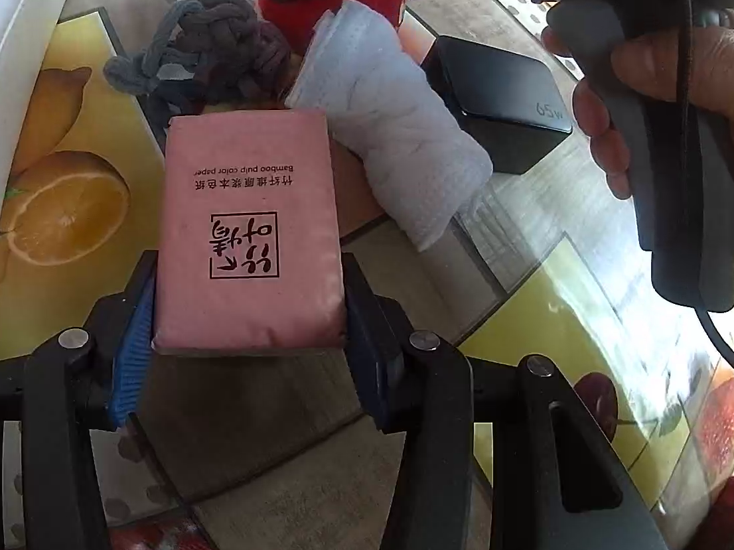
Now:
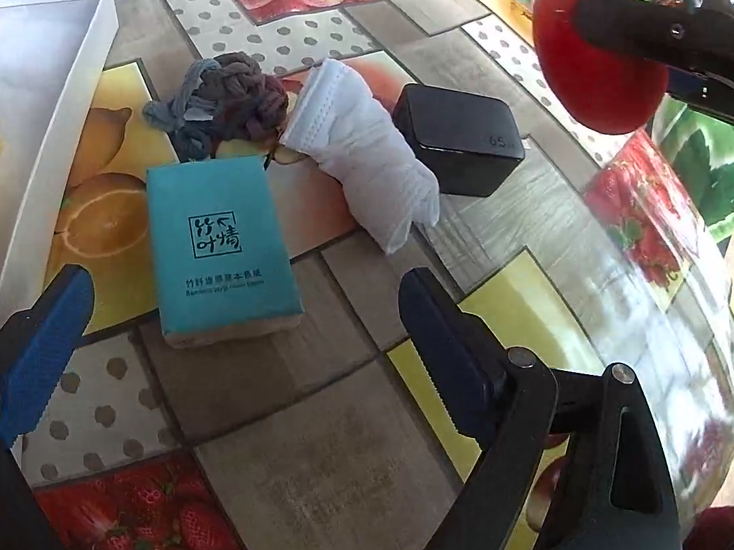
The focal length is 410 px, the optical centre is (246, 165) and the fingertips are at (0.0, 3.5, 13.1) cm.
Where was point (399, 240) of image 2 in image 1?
[438, 230]
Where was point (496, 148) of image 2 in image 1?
[545, 119]
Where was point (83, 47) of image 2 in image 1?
out of view
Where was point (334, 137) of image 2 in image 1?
[356, 99]
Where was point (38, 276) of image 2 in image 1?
out of view
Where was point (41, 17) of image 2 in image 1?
out of view
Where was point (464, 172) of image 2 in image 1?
[506, 145]
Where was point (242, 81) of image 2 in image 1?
[233, 28]
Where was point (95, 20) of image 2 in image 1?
out of view
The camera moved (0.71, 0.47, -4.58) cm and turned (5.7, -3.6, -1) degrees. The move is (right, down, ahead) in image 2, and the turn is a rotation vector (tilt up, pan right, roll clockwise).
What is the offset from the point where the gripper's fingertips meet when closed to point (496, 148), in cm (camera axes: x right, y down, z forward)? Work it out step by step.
Match in image 1: (545, 119)
Lens distortion: too large to triangulate
Estimated depth ≈ 17.0 cm
Right of the camera ≈ 12.0 cm
Down from the camera ≈ -0.8 cm
From the fingertips = (right, down, depth) - fingertips = (12.0, -0.8, 17.0) - (0.0, 3.5, 13.1) = (12.0, -4.3, 3.9) cm
Between the fingers? no
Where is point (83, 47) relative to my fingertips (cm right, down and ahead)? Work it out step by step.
Match in image 1: out of view, so can't triangulate
Estimated depth ≈ 19.8 cm
Right of the camera ≈ -8.6 cm
Down from the camera ≈ -6.2 cm
From the fingertips = (right, down, depth) - fingertips = (-8.6, -6.2, 19.8) - (0.0, 3.5, 13.1) = (-8.6, -9.7, 6.7) cm
Between the fingers? no
